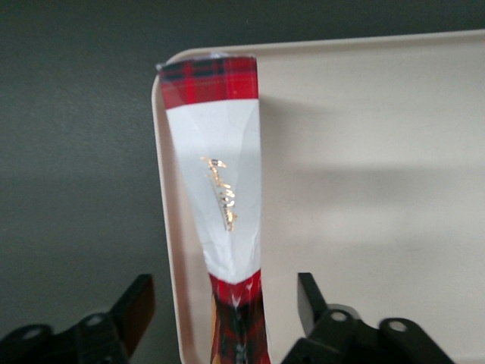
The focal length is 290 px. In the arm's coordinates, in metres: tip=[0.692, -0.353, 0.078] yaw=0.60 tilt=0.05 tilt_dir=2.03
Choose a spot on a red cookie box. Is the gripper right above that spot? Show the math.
Red cookie box: at (223, 190)
Spot straight below the gripper: (223, 280)
Gap right in the picture ~ 0.004 m
Gap up in the picture ~ 0.055 m
Picture right, in the arm's axes = (cos(yaw), sin(yaw)) = (cos(0.60), sin(0.60)) = (0.825, 0.565)
Picture up, in the arm's axes = (-sin(yaw), cos(yaw)) = (-0.565, 0.825)
Move = gap right * picture right + gap up * picture up = 0.004 * (0.825, 0.565) + 0.055 * (-0.565, 0.825) = (-0.028, 0.048) m
Target = tip + move = (0.692, -0.353) + (-0.028, 0.048) = (0.664, -0.305) m
Distance to move = sqrt((-0.028)**2 + 0.048**2) = 0.056 m
Lined up (within 0.02 m)? 0.056 >= 0.02, so no
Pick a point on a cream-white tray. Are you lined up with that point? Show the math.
Cream-white tray: at (380, 190)
Spot straight below the gripper: (223, 280)
Gap right in the picture ~ 0.120 m
Gap up in the picture ~ 0.039 m
Picture right, in the arm's axes = (cos(yaw), sin(yaw)) = (cos(0.60), sin(0.60)) = (0.825, 0.565)
Picture up, in the arm's axes = (-sin(yaw), cos(yaw)) = (-0.565, 0.825)
Move = gap right * picture right + gap up * picture up = 0.120 * (0.825, 0.565) + 0.039 * (-0.565, 0.825) = (0.077, 0.100) m
Target = tip + move = (0.692, -0.353) + (0.077, 0.100) = (0.769, -0.253) m
Distance to move = sqrt(0.077**2 + 0.100**2) = 0.126 m
Lined up (within 0.02 m)? 0.126 >= 0.02, so no
